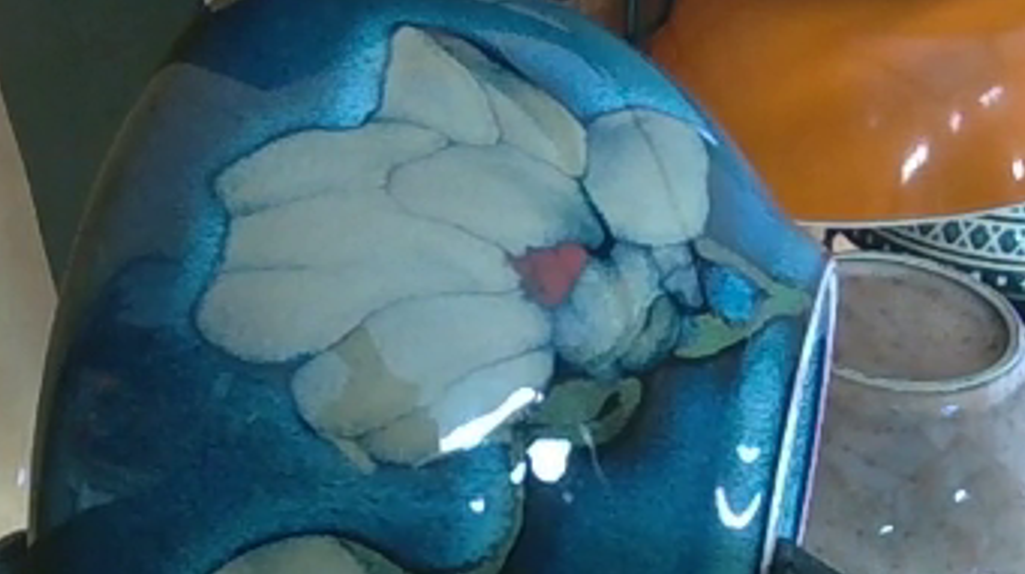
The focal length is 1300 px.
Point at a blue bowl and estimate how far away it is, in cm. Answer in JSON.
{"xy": [446, 317], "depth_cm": 11.4}
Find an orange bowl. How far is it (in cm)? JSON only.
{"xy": [924, 82], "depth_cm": 25.5}
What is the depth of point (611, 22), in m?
0.324
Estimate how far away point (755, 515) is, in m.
0.125
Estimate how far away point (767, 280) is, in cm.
12.9
